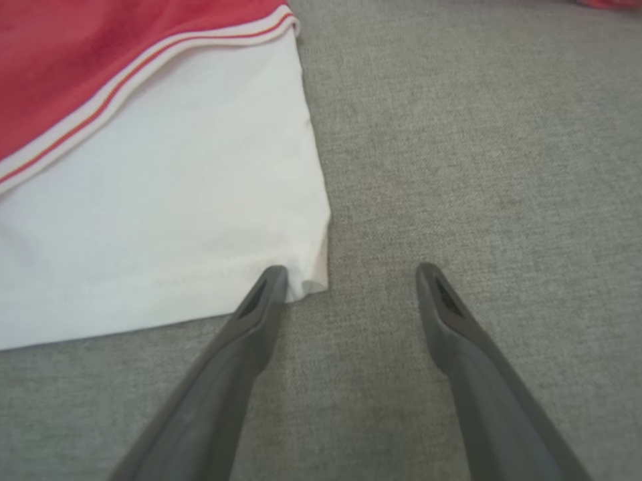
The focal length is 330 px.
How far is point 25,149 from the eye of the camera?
0.448 feet

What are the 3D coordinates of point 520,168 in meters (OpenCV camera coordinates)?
(0.070, -0.025, 0.107)

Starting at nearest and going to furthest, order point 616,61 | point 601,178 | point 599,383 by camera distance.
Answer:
1. point 599,383
2. point 601,178
3. point 616,61

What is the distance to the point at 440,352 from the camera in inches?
3.18

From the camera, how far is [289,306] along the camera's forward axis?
10.1 centimetres

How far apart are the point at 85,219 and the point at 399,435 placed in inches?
4.86

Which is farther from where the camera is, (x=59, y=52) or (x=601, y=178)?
(x=59, y=52)

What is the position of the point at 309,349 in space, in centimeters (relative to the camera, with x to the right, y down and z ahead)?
(-0.3, 3.2, 9.6)

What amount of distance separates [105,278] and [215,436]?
71 millimetres

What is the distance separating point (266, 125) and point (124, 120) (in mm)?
58

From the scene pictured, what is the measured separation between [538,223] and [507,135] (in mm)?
36

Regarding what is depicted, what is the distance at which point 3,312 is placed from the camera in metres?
0.112

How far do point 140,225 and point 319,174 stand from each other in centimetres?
6.3

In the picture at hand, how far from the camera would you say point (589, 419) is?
0.258ft

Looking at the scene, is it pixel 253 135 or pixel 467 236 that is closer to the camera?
pixel 467 236

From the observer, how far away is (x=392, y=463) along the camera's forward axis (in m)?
0.084

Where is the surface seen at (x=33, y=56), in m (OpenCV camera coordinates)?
(-0.119, -0.076, 0.142)

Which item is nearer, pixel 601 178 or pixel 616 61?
pixel 601 178

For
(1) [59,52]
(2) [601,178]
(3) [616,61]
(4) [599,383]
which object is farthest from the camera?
(1) [59,52]

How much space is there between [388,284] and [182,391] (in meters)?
0.060

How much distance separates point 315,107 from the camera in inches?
5.13

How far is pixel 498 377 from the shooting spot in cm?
6.2

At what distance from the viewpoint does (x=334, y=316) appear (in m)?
0.099
